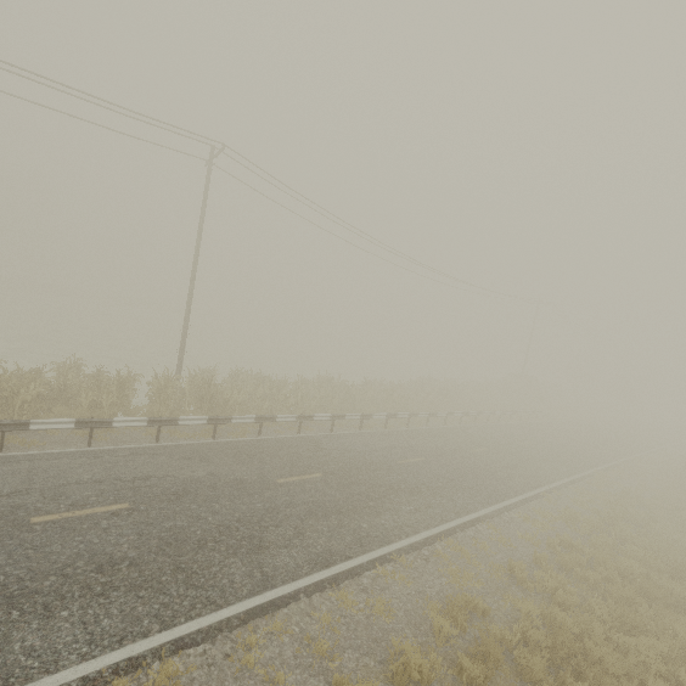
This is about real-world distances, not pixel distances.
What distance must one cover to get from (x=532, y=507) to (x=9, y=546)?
50.4 feet

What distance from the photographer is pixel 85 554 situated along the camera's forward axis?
21.9 ft

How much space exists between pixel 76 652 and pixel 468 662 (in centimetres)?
592

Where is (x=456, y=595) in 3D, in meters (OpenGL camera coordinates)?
(2.25, -5.06, -7.66)

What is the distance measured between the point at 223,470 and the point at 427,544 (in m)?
6.07

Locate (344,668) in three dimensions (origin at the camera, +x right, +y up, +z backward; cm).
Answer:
(2, -517, -595)

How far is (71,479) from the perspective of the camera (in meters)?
8.91

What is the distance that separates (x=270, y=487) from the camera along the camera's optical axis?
35.5ft

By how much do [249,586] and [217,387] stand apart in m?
11.5

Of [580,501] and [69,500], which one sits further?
[580,501]

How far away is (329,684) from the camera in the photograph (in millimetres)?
5613

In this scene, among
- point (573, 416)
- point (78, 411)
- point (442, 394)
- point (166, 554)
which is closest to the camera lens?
point (166, 554)

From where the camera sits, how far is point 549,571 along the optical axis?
31.8 feet

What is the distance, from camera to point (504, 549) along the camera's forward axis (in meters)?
10.9

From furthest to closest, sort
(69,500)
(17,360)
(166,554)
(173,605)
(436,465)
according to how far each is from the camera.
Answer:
(17,360) > (436,465) > (69,500) > (166,554) > (173,605)

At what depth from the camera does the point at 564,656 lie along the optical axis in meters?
6.80

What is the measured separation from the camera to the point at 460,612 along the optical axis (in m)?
7.55

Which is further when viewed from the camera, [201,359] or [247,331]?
[247,331]

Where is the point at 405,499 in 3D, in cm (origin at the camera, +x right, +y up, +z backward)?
(195, -499, -1219)

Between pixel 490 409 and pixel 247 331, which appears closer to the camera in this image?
pixel 490 409
